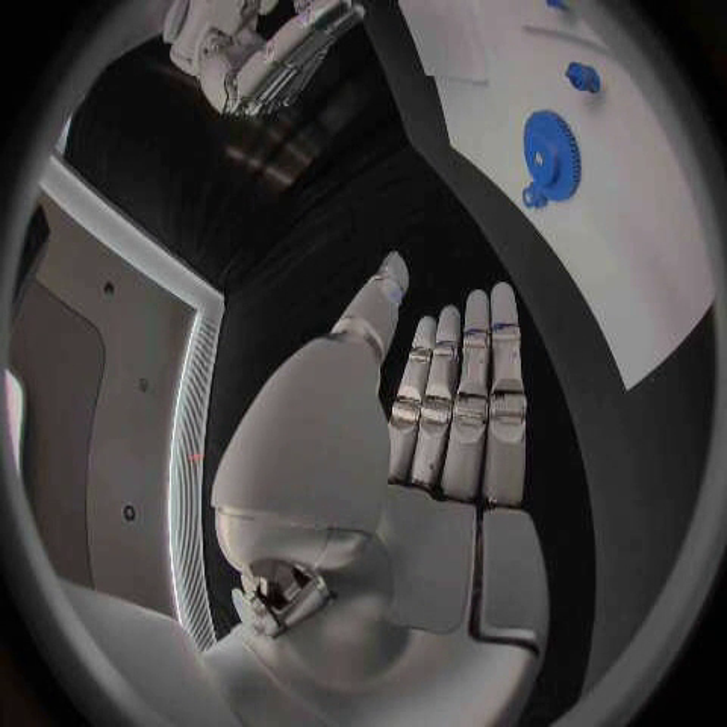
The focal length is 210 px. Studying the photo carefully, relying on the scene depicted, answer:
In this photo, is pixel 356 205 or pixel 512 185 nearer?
pixel 512 185

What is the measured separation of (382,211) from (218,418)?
1.349 meters

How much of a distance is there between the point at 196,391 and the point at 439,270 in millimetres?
1606

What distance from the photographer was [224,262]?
4.457 feet

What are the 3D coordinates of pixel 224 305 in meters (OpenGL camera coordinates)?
(-1.256, 0.425, -1.561)

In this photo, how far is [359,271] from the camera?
816 mm

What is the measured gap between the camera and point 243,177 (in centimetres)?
89.7

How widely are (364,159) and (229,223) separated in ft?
3.130

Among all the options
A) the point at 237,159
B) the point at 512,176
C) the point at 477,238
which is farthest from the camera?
the point at 237,159

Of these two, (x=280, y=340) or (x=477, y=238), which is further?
(x=280, y=340)

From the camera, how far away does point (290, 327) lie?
0.950 metres

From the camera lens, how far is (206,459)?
42.76 inches

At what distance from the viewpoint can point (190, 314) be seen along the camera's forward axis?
1260 mm

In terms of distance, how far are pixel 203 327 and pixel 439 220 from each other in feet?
5.686

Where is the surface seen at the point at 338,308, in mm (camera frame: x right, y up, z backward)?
(-110, 182, -816)

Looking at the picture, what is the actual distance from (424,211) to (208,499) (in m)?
1.707

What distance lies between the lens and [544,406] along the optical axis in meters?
0.374

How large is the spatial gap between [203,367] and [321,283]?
1124 millimetres

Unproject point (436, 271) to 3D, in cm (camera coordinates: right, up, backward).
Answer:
(24.2, 25.2, -64.8)

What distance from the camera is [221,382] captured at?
47.32 inches

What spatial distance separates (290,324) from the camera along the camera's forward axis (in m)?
0.954

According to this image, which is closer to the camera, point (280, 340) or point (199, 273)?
point (280, 340)

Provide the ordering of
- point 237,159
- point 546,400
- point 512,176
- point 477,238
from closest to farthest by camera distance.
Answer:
point 512,176
point 546,400
point 477,238
point 237,159
